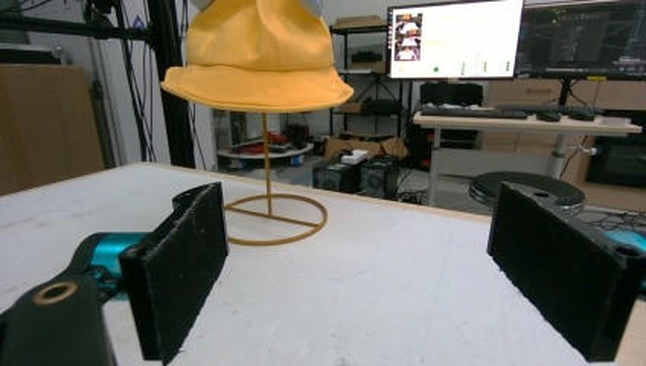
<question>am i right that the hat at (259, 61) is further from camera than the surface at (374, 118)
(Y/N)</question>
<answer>N</answer>
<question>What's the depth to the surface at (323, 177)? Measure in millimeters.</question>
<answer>1730 millimeters</answer>
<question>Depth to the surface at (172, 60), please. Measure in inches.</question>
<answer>54.5 inches</answer>
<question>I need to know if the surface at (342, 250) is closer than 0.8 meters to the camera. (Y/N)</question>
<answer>Y</answer>
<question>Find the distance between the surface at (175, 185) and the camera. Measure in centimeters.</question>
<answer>59.3 centimeters</answer>
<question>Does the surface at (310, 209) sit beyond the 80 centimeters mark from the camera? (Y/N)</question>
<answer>N</answer>
